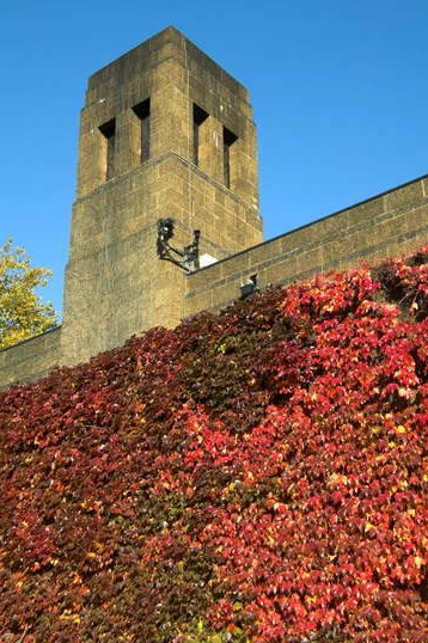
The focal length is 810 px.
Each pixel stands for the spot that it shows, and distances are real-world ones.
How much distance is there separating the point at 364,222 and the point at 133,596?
4.78m

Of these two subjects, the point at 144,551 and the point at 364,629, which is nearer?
the point at 364,629

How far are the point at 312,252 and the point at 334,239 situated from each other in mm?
326

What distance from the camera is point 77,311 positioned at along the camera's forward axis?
12626 mm

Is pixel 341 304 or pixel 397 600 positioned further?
pixel 341 304

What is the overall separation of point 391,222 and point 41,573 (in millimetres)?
5399

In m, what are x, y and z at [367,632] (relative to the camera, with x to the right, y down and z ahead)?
(1.13, 2.30, 6.03)

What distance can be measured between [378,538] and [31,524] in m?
4.38

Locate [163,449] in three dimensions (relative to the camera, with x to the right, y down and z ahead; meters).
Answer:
(-0.54, 1.37, 8.68)

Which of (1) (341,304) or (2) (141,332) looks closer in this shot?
(1) (341,304)

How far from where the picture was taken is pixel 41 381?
1095 centimetres

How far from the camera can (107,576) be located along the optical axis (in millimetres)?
8027

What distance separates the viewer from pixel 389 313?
25.7ft

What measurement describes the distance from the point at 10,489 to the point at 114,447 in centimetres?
165

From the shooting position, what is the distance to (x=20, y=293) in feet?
82.0

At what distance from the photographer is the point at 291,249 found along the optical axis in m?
10.0

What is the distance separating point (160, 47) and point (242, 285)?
5.04 metres

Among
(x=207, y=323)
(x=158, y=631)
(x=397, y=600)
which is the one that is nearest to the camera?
(x=397, y=600)

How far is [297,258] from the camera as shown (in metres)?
9.91

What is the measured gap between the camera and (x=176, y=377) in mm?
9249

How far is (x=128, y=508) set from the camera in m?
8.47

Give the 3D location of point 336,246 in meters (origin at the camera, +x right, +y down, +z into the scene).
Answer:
(1.43, -0.88, 9.52)

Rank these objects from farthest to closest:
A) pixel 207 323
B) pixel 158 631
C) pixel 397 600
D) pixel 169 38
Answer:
pixel 169 38 → pixel 207 323 → pixel 158 631 → pixel 397 600
